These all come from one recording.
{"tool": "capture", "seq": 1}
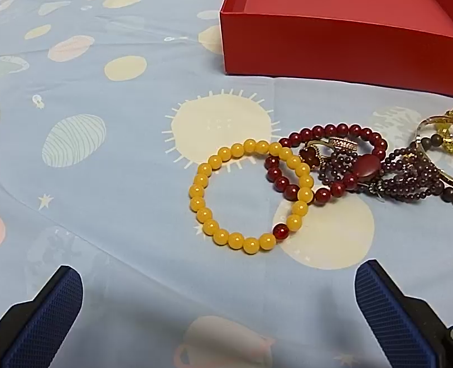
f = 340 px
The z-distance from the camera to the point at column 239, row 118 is 8 inches.
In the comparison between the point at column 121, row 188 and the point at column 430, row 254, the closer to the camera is the point at column 430, row 254.
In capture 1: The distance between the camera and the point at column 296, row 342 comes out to 5 inches.
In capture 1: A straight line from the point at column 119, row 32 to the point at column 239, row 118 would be 7 inches long.
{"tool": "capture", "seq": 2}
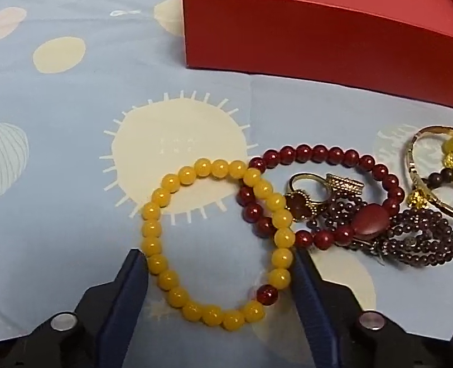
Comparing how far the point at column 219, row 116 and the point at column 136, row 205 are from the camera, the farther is the point at column 219, row 116.
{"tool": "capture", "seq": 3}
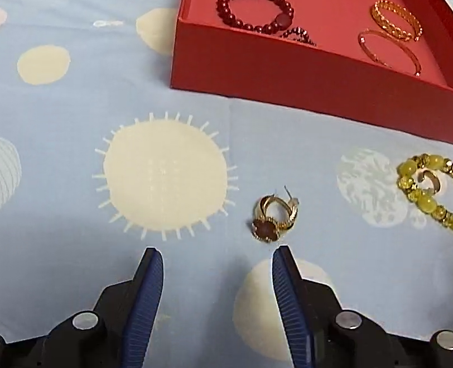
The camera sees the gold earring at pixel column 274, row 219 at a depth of 6 inches.
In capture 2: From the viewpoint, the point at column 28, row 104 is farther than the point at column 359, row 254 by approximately 1 inch.
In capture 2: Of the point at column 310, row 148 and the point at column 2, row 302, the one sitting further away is the point at column 310, row 148.
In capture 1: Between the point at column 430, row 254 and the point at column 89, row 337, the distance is 6 inches.
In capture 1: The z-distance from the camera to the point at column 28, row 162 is 8 inches.
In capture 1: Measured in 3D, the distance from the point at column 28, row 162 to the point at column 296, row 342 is 7 inches.
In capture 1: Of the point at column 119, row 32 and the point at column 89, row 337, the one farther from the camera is the point at column 119, row 32.
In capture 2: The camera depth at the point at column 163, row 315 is 5 inches.
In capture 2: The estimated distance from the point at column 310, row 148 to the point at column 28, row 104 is 6 inches.
